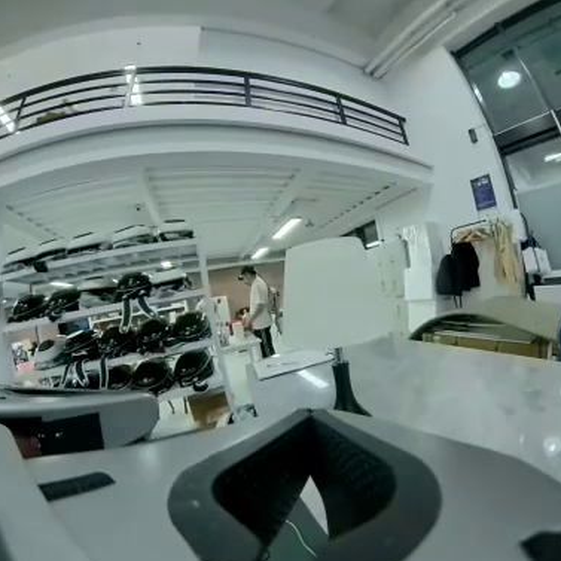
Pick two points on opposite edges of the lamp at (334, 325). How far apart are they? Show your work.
Real size: about 18.0 cm
Edge pixels: (284, 325), (390, 325)
Size in pixels = 390 - 284 = 106 px
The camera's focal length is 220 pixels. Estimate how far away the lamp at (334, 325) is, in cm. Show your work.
Distance = focal length * real size / size in pixels = 220 * 18.0 / 106 = 37.4 cm
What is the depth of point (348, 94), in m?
2.765
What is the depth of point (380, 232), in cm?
419.5
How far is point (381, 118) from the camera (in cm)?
291.0
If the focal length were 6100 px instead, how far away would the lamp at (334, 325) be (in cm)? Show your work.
Distance = focal length * real size / size in pixels = 6100 * 18.0 / 106 = 1035.8 cm
